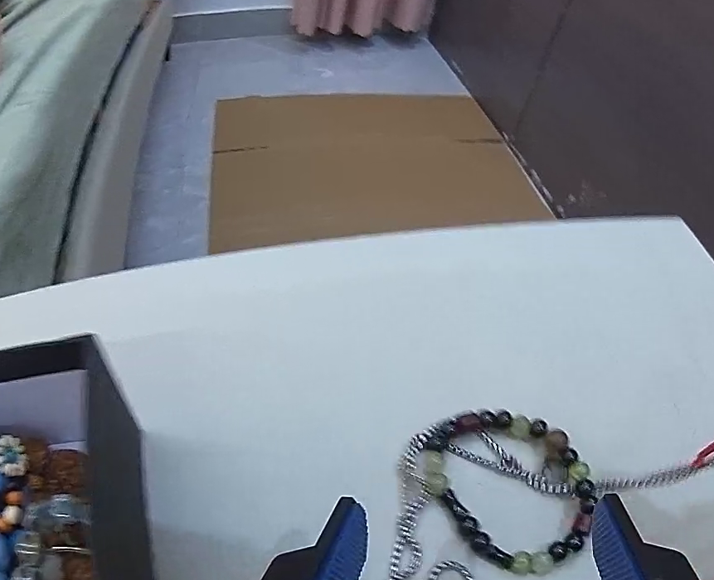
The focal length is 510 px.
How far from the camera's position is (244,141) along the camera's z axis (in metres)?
1.10

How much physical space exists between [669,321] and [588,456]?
0.351 feet

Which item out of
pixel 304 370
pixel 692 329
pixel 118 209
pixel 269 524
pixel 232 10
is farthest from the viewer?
pixel 232 10

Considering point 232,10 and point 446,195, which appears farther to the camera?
point 232,10

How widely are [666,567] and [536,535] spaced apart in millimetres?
108

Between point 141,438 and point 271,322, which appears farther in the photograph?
point 271,322

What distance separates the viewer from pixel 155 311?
21.6cm

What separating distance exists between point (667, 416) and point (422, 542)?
0.438 ft

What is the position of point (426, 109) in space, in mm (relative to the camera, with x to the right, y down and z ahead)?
(160, -473, 1268)

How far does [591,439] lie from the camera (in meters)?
0.19

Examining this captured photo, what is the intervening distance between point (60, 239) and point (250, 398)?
1.077 feet

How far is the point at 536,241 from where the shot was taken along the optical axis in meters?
0.27

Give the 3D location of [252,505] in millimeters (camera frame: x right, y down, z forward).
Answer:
(-39, 73, 165)

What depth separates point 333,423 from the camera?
189mm

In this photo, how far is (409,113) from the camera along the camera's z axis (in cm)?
124.3

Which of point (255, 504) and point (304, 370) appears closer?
point (255, 504)

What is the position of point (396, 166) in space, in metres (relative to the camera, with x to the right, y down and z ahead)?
(0.077, -0.267, 1.078)

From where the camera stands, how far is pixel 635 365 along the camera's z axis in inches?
8.61

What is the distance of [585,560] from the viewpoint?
0.16 meters

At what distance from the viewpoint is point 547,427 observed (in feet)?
0.64

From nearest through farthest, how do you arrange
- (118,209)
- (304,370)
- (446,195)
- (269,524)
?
(269,524), (304,370), (118,209), (446,195)

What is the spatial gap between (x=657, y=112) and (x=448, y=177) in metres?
0.47

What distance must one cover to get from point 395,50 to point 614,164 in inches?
37.53
